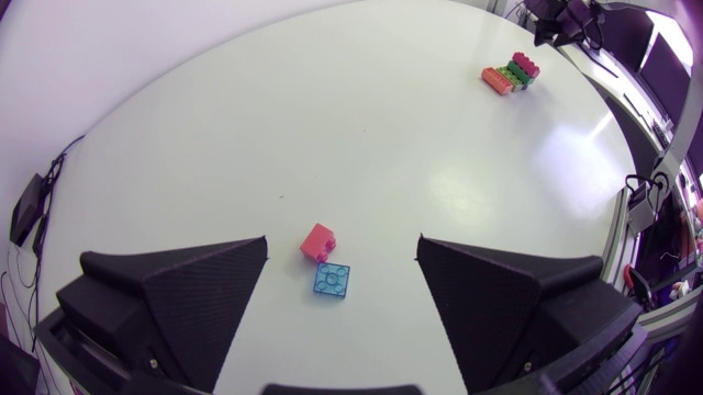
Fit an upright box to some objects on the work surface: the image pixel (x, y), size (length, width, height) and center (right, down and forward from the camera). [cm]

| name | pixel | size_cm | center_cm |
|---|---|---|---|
| red toy block | [321, 240] | [3.3, 2.5, 3.3] | [-3.2, 5.1, 24.7] |

